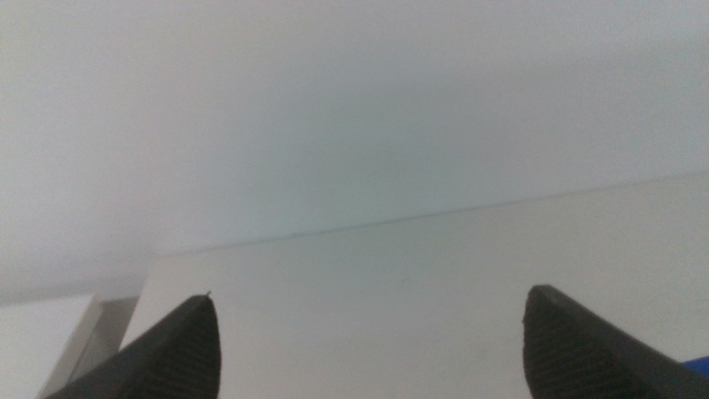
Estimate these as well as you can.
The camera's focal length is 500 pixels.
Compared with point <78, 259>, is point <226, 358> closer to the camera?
Yes
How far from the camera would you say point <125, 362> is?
85 mm
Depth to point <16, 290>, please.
661 mm
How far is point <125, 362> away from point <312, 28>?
504 mm
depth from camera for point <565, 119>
615 mm
